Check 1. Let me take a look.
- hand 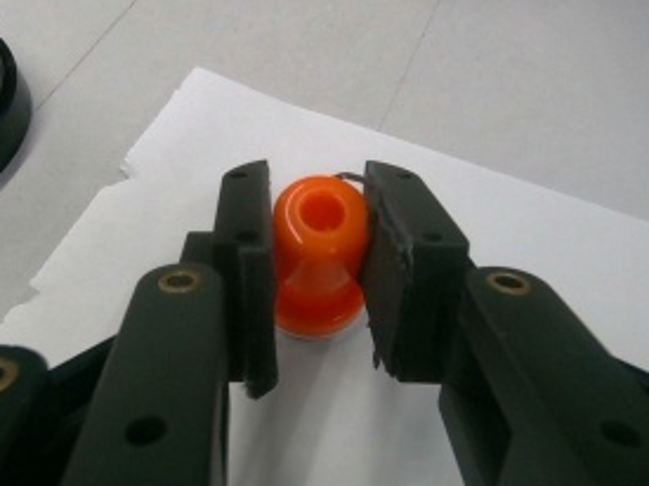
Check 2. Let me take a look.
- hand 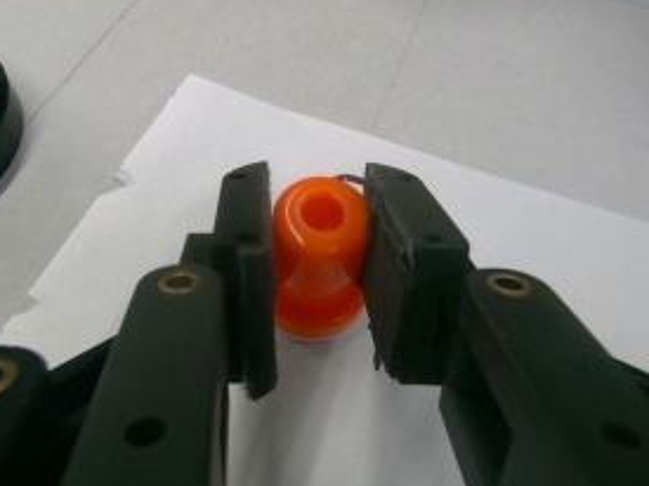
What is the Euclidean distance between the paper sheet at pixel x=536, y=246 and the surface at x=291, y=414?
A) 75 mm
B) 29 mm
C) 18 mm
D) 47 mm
A) 75 mm
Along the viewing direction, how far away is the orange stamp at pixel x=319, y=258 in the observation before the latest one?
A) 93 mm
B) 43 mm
A) 93 mm
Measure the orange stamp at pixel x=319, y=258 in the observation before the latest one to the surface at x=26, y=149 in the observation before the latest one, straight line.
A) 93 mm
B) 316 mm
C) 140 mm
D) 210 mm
A) 93 mm
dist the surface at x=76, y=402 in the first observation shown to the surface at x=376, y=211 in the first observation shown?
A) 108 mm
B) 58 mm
B) 58 mm
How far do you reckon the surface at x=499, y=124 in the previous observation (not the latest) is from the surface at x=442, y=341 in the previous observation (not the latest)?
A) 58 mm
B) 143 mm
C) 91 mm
C) 91 mm
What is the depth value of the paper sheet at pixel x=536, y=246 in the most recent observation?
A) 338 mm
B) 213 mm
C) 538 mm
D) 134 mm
D) 134 mm
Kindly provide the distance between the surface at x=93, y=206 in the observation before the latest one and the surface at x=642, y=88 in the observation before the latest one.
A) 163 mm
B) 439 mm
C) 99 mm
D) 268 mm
A) 163 mm
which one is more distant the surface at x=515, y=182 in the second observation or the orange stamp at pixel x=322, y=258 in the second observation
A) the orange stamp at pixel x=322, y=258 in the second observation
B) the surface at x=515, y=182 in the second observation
B) the surface at x=515, y=182 in the second observation
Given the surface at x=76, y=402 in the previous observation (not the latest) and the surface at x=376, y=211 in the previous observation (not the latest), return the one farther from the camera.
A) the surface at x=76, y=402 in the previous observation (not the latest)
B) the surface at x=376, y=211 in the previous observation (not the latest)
B) the surface at x=376, y=211 in the previous observation (not the latest)
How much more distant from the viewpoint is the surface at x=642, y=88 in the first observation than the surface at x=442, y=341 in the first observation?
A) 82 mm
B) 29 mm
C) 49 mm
A) 82 mm
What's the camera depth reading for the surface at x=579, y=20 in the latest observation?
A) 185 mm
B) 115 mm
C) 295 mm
A) 185 mm
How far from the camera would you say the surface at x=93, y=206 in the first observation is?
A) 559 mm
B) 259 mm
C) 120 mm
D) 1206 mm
C) 120 mm
